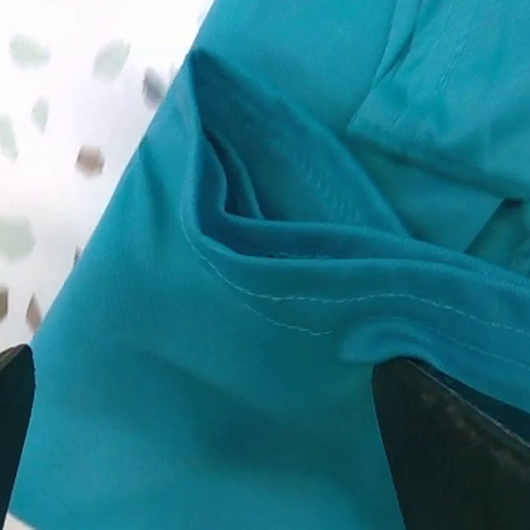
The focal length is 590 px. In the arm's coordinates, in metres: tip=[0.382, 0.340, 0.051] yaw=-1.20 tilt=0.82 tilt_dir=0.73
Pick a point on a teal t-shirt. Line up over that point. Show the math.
Teal t-shirt: at (212, 419)
Spot straight below the gripper: (218, 352)
Offset right in the image ~ -0.004 m
Offset up in the image ~ -0.021 m
Image right, in the arm's axes = (cos(yaw), sin(yaw)) = (cos(-1.20), sin(-1.20)) = (0.362, -0.932)
Image up, in the arm's axes = (-sin(yaw), cos(yaw)) = (0.932, 0.362)
Move = offset right * image right + offset up * image up = -0.004 * (0.362, -0.932) + (-0.021) * (0.932, 0.362) = (-0.021, -0.004) m
Goal = tip + move = (0.382, 0.340) + (-0.021, -0.004) = (0.361, 0.336) m
Distance to move = sqrt((-0.021)**2 + (-0.004)**2) = 0.021 m
Lined up before moving (within 0.02 m)? 0.021 >= 0.02, so no
